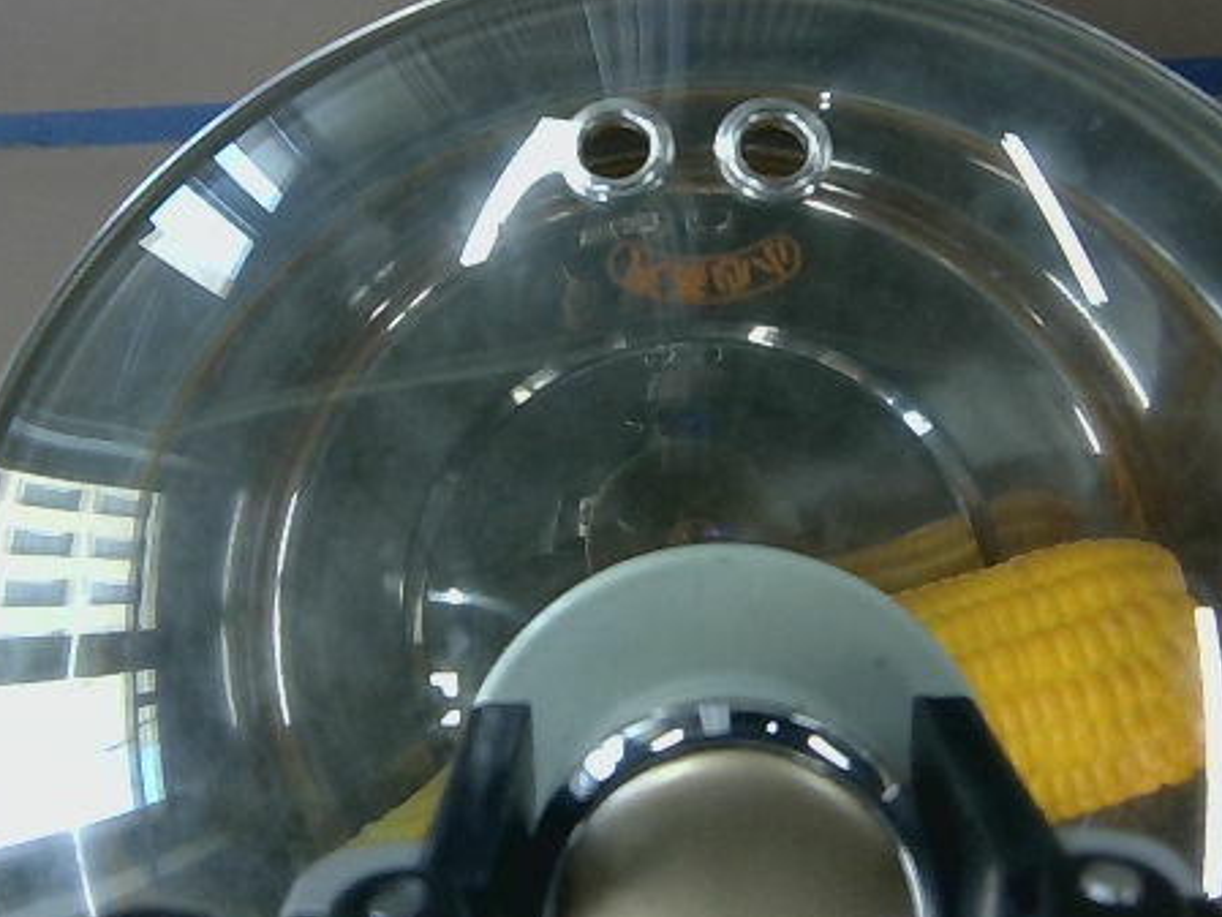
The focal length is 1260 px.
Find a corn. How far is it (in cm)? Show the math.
Pixel: (1073, 643)
Endpoints: (1030, 553), (1107, 805)
Size in the image = √((1107 − 1030)² + (805 − 553)²) = 264 px
Actual size ≈ 4.5 cm
Depth = focal length × actual size ÷ size in the image = 1260 × 4.5 ÷ 264 = 21.5 cm
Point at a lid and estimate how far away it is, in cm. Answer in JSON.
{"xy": [602, 262], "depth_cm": 26.0}
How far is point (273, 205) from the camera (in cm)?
21.5
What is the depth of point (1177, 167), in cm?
20.2
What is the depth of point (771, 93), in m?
0.229
